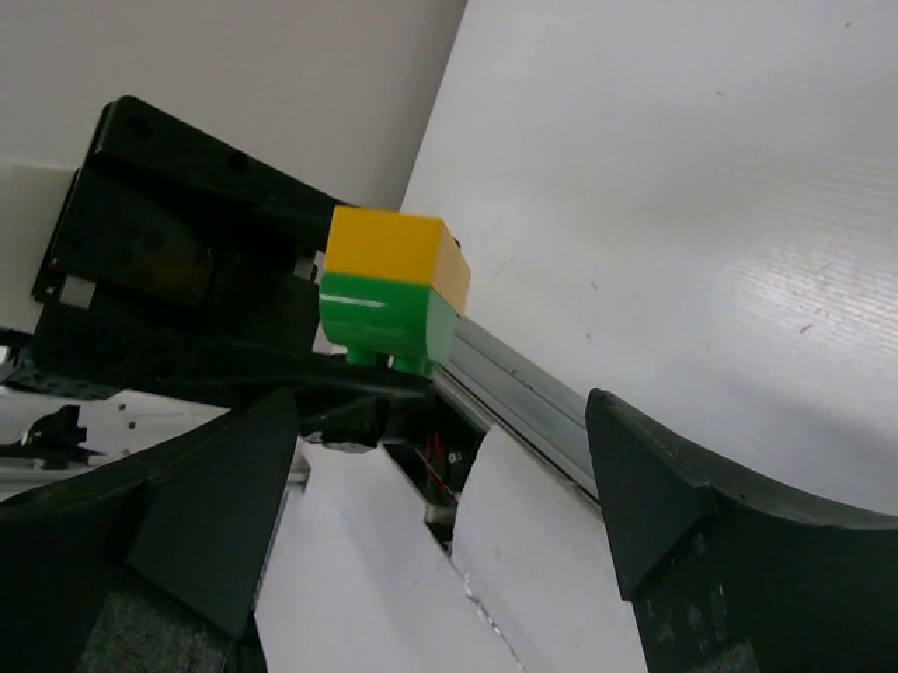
Tell me the sideways distance I'd have to cover to line up with the green lego at pixel (375, 316). -> Left by 2 cm.
Estimate the straight-line distance from the gripper tips to the yellow-and-green brick at pixel (397, 274). -> 4 cm.
Along the gripper's pointing direction, would the green lego at pixel (375, 316) lie beyond a 1.5 cm advance? Write 1 for yes and 0 for no. -> 1
